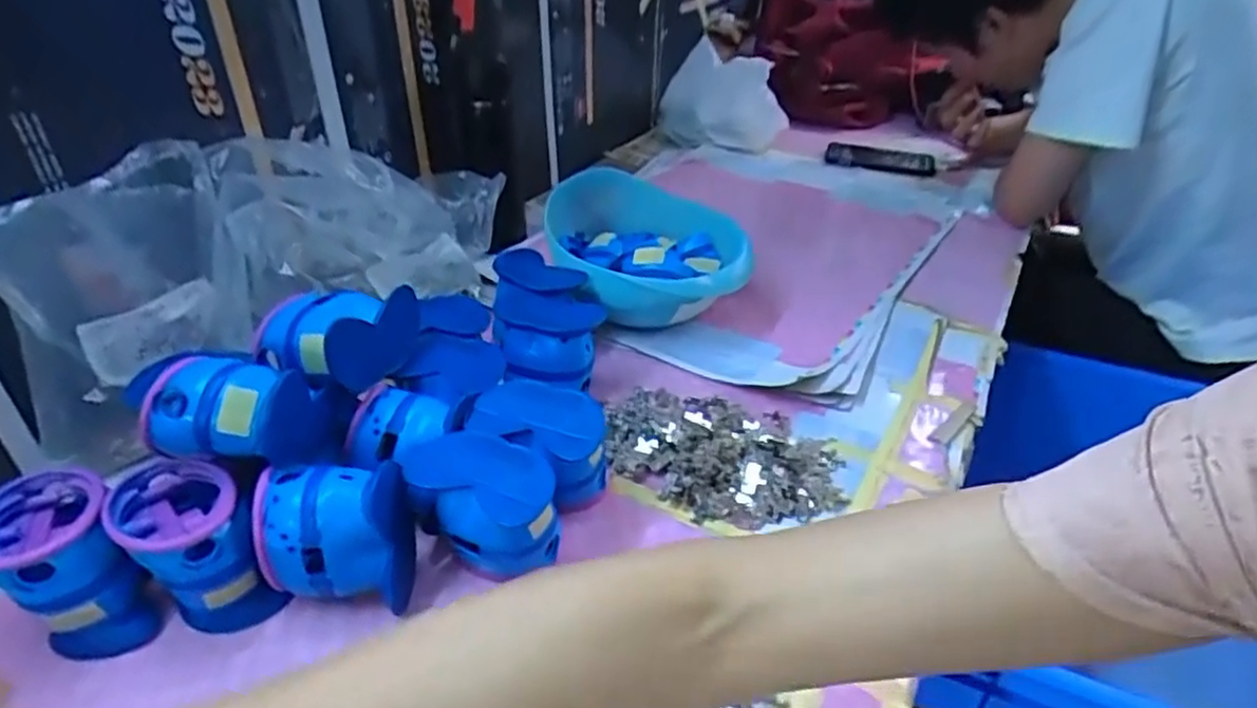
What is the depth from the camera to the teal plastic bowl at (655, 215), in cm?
73.3
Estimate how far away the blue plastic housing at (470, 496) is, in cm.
47.5
